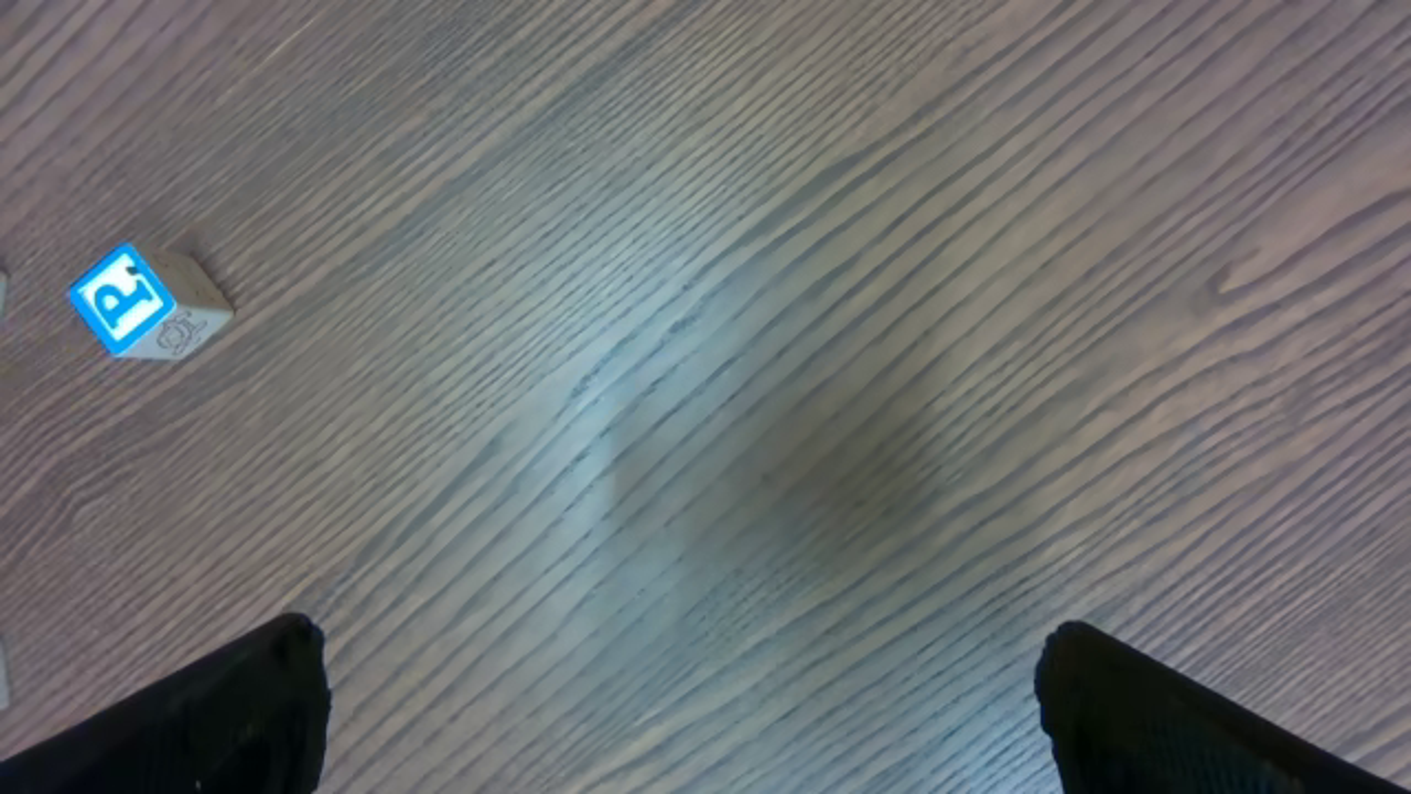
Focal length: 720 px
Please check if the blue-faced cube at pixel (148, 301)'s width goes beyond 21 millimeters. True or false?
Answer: true
